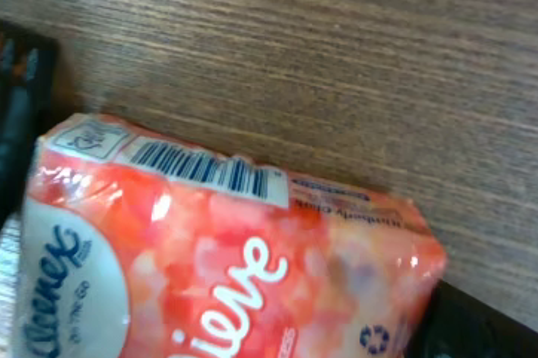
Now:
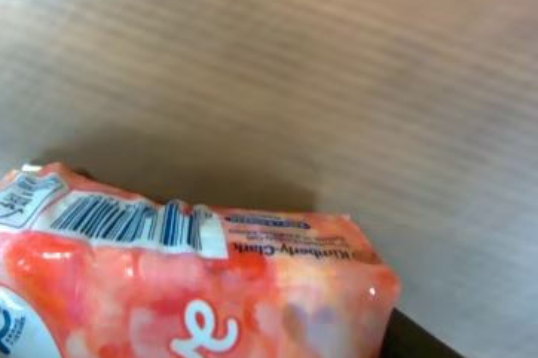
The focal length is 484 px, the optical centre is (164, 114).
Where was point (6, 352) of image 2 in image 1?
moved
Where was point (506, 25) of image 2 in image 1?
out of view
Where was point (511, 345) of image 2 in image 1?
out of view
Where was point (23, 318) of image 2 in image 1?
moved
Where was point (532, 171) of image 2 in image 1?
out of view
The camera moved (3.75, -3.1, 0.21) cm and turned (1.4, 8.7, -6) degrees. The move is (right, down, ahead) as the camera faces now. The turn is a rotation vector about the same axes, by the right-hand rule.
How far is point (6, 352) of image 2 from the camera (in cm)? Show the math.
Match in image 1: it moved, so can't triangulate
Depth ≈ 7.3 cm
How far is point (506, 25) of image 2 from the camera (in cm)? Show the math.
Match in image 1: out of view, so can't triangulate
Depth ≈ 8.8 cm
